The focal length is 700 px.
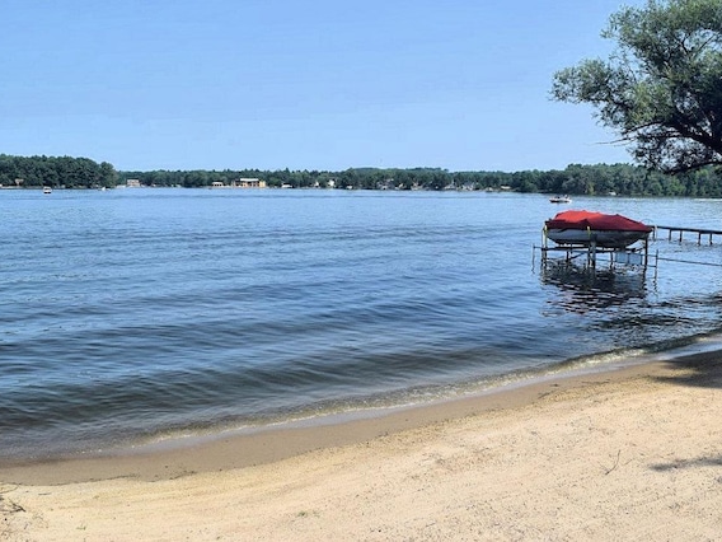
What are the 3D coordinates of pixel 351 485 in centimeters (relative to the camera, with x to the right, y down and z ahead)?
(-10, 236, 766)

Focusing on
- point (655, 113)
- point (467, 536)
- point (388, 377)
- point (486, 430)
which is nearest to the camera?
point (467, 536)

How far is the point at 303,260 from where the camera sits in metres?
39.2

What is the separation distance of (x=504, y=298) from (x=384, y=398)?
1439 centimetres

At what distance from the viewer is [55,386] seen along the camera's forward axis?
13.3 metres

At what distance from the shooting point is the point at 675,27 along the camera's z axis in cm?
3605

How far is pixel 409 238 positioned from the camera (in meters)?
57.8

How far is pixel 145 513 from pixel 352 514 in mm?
2112

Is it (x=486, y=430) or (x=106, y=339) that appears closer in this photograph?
(x=486, y=430)

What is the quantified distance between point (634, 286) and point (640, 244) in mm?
23652

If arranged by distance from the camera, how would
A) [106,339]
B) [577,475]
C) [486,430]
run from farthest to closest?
[106,339]
[486,430]
[577,475]

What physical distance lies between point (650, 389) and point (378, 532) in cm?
733

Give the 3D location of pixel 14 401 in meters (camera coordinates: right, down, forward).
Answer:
(-6.08, 2.29, 12.34)

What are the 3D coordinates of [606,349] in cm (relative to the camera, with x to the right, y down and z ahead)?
(600, 191, 1687)

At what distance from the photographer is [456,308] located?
23.4m

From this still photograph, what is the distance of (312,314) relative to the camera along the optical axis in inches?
856

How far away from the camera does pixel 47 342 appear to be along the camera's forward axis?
57.5ft

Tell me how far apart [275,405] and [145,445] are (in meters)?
2.65

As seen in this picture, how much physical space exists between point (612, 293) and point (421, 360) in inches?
605

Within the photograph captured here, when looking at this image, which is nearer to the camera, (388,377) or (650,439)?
(650,439)

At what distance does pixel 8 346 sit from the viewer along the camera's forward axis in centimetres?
1699

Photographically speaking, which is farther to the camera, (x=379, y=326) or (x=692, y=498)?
(x=379, y=326)

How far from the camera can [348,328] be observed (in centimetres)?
1953
